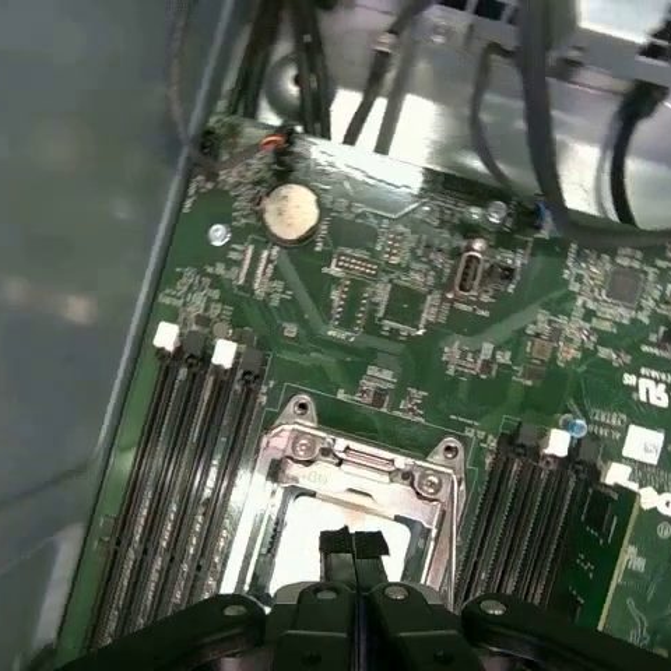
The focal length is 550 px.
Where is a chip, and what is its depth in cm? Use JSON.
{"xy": [624, 287], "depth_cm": 20.0}
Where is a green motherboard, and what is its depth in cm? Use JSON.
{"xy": [387, 290], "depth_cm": 20.2}
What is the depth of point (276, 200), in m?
0.20
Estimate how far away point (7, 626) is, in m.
0.17
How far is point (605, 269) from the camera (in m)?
0.20
